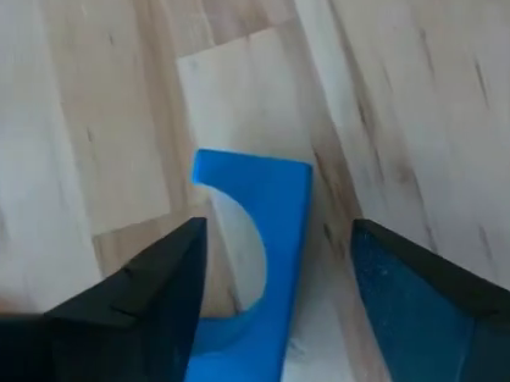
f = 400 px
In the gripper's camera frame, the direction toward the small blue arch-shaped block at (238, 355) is down.
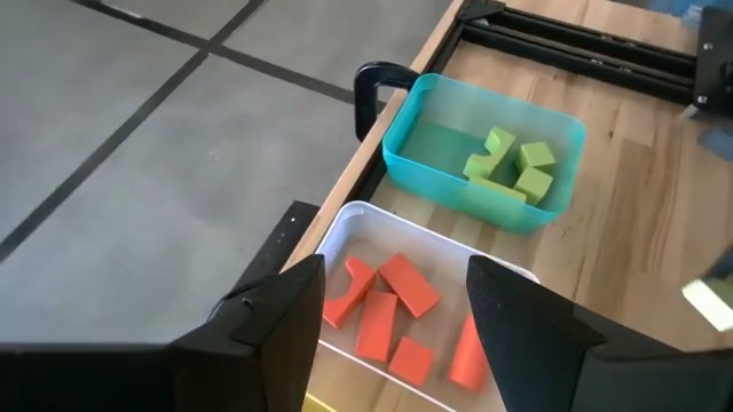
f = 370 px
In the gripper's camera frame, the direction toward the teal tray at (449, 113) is up.
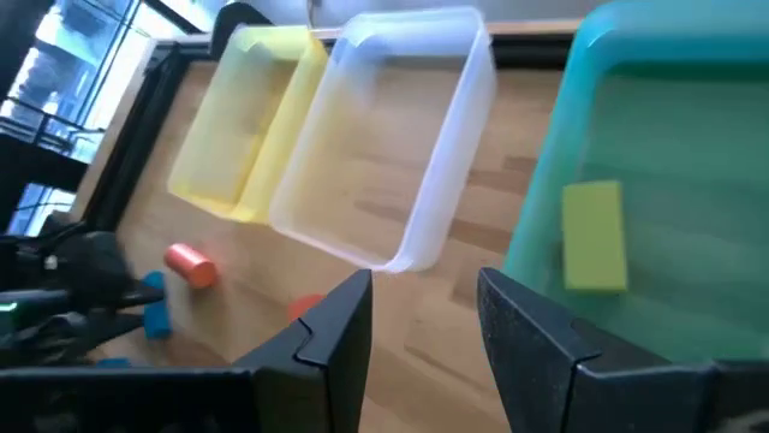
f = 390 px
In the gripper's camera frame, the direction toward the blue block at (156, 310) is down.
